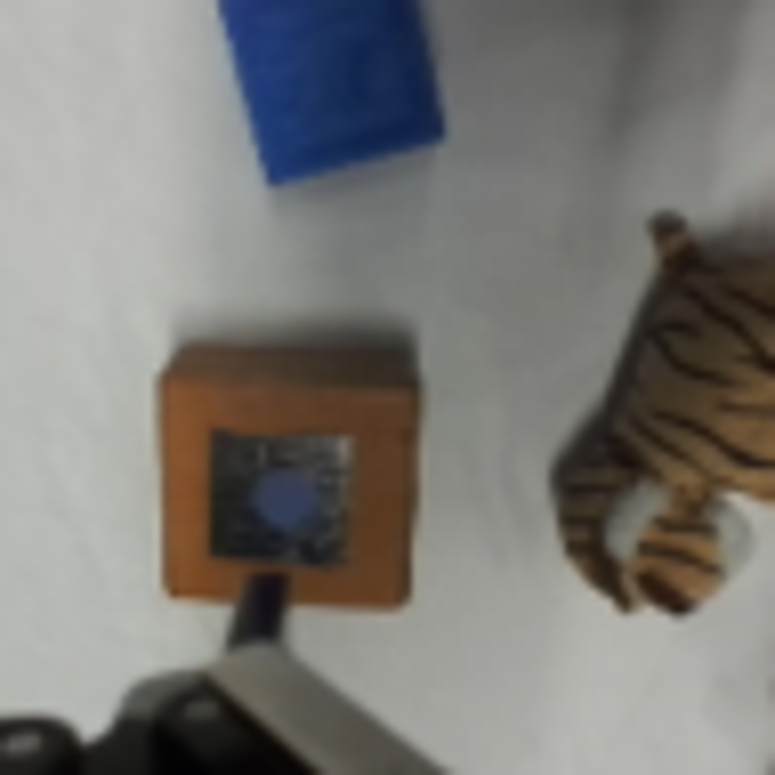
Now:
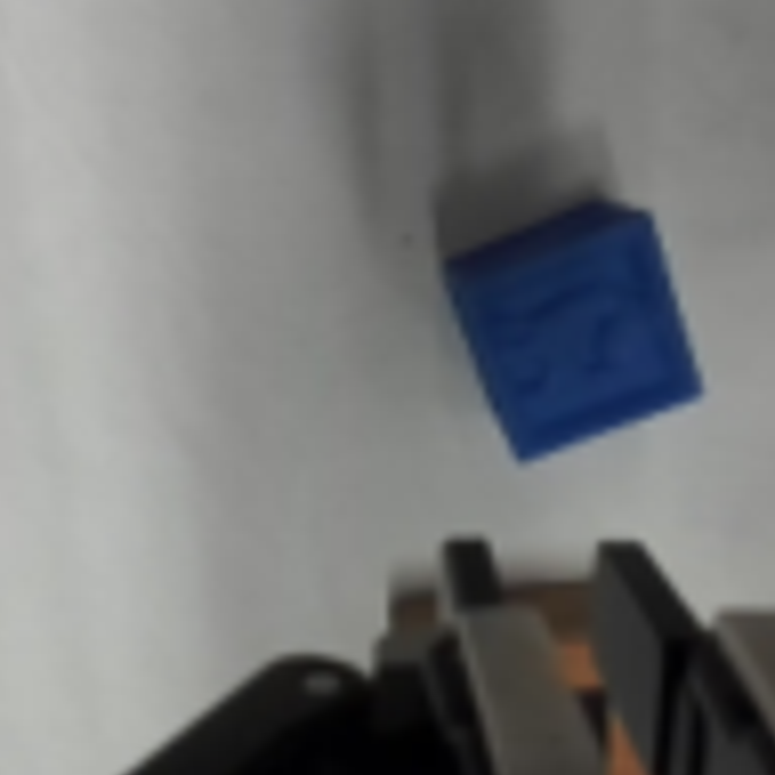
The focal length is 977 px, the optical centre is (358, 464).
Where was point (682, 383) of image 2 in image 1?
[427, 124]
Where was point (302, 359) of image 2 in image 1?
[103, 84]
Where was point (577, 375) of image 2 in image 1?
[330, 103]
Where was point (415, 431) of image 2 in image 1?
[209, 174]
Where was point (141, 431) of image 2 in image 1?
out of view
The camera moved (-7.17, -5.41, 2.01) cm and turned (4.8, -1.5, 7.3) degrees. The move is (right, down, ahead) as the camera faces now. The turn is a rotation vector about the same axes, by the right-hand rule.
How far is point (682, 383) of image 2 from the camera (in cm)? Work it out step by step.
Match in image 1: (427, 124)
Lens distortion: small
With the camera's turn undone = (427, 124) rotated by (-4.8, 1.5, -7.3) degrees = (413, 205)
Disparity in x = 413 - 682 = -269 px
Pixels from centre = 413 - 358 = 55 px
Depth = (focal length * move right - pixels from centre * move ahead) / disparity = (977 * (-7.17) - 55 * 2.01) / (-269) = (-7005.09 - 110.55) / (-269) = -7115.64 / (-269) = 26.5 cm
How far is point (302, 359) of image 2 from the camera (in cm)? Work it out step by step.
Match in image 1: (103, 84)
Lens distortion: small
With the camera's turn undone = (103, 84) rotated by (-4.8, 1.5, -7.3) degrees = (97, 210)
Disparity in x = 97 - 302 = -205 px
Pixels from centre = 97 - 358 = -261 px
Depth = (focal length * move right - pixels from centre * move ahead) / disparity = (977 * (-7.17) - (-261) * 2.01) / (-205) = (-7005.09 - (-524.61)) / (-205) = -6480.48 / (-205) = 31.6 cm
